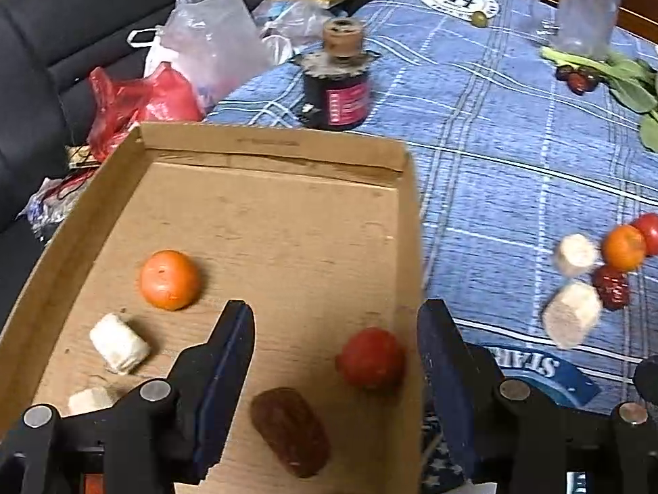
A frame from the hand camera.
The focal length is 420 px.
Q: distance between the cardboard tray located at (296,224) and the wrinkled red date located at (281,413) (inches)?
5
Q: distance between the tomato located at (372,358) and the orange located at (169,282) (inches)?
4
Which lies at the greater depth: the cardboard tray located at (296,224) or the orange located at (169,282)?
cardboard tray
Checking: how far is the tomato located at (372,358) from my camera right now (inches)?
7
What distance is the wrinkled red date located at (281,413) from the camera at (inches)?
6
